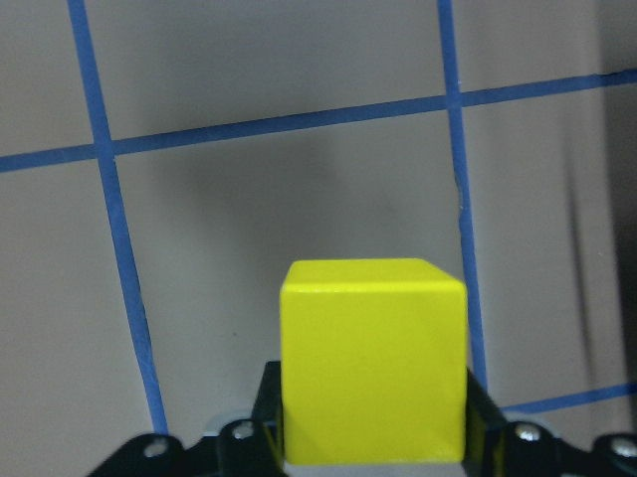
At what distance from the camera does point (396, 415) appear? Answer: 123 millimeters
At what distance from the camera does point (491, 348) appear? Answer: 368 millimeters
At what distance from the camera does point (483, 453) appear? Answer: 122 millimeters
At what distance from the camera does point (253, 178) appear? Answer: 332 millimeters
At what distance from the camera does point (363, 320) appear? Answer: 121 millimeters
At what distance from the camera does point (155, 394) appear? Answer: 340 millimeters
